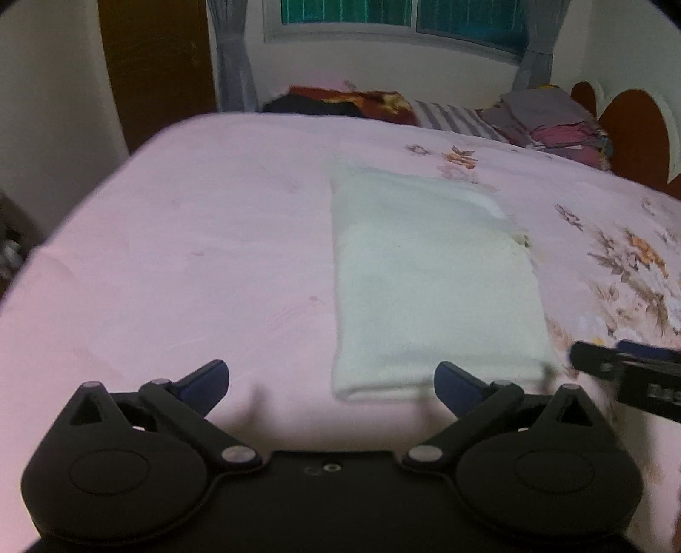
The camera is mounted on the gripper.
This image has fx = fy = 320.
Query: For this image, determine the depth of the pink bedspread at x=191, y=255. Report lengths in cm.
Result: 31.6 centimeters
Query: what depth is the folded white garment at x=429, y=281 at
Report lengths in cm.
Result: 27.6 centimeters
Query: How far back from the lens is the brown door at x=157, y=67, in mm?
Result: 1517 millimeters
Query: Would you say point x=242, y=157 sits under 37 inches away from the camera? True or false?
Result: true
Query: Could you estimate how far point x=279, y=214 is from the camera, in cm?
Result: 36.6 centimeters
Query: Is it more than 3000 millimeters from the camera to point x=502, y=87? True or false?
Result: false
